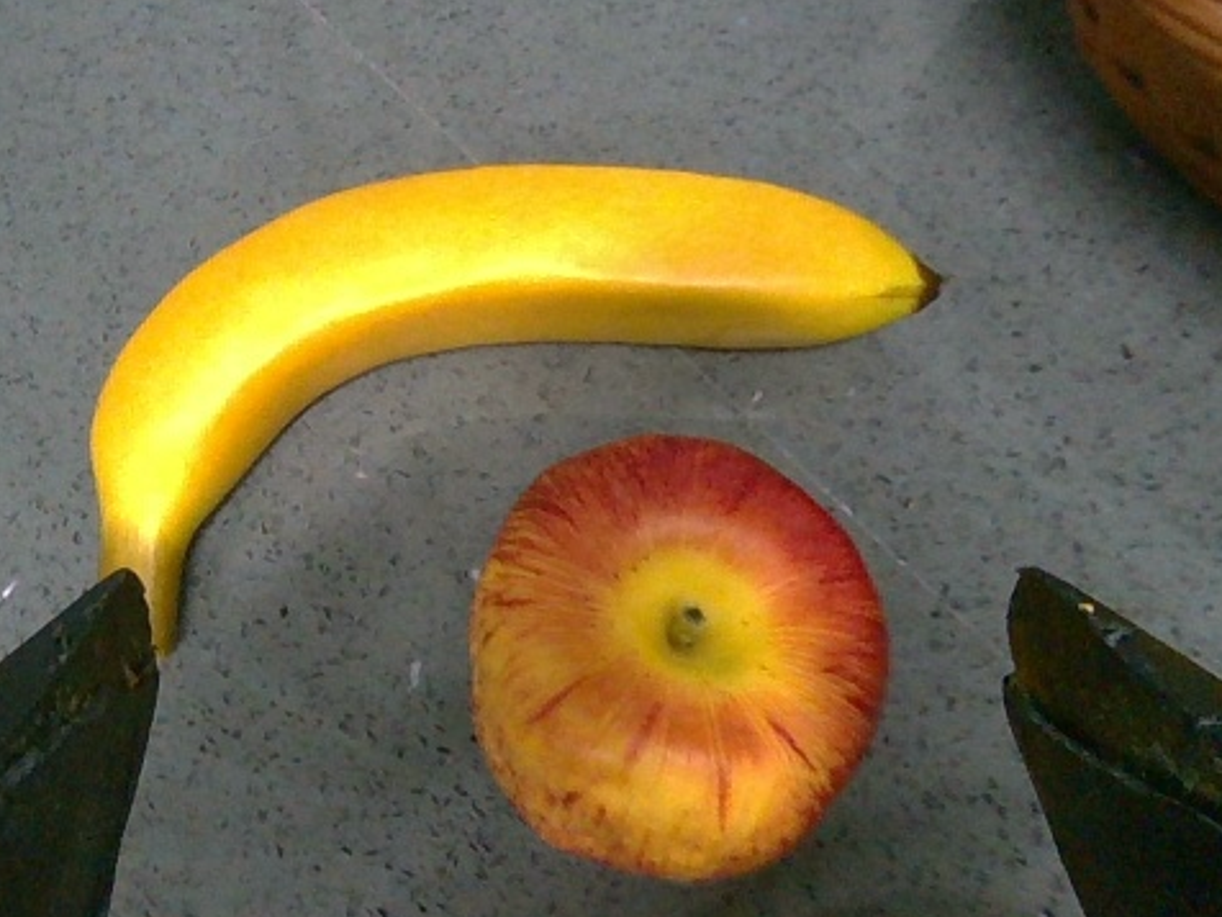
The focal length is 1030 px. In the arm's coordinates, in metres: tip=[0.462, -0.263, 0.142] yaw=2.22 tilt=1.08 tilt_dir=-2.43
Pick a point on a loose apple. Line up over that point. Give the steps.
Loose apple: pixel (681, 656)
Going straight down, the gripper lands at: (561, 708)
Gap right in the picture: about 0.017 m
Gap up in the picture: about 0.007 m
Picture right, in the arm's axes = (cos(yaw), sin(yaw)) = (cos(2.22), sin(2.22)) = (-0.605, 0.797)
Picture up, in the arm's axes = (-sin(yaw), cos(yaw)) = (-0.797, -0.605)
Move = gap right * picture right + gap up * picture up = 0.017 * (-0.605, 0.797) + 0.007 * (-0.797, -0.605) = (-0.016, 0.009) m
Goal = tip + move = (0.462, -0.263) + (-0.016, 0.009) = (0.446, -0.254) m
Length of the move = sqrt((-0.016)^2 + 0.009^2) = 0.018 m
Lined up before moving (within 0.02 m)? 0.018 < 0.02, so yes
